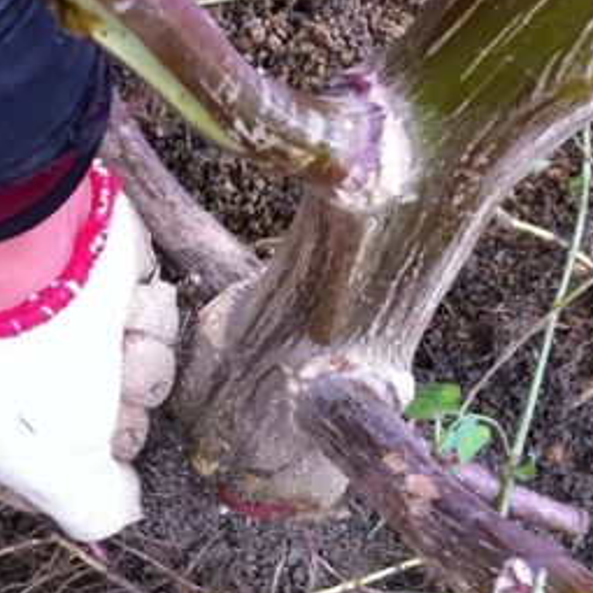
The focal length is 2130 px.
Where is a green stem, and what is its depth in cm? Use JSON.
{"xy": [547, 336], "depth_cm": 78.5}
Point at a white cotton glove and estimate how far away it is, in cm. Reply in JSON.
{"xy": [56, 380], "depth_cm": 81.4}
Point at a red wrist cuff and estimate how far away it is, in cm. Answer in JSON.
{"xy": [47, 294], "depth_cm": 81.2}
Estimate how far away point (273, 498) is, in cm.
85.8
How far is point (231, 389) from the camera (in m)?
0.82
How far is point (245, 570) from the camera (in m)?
0.88
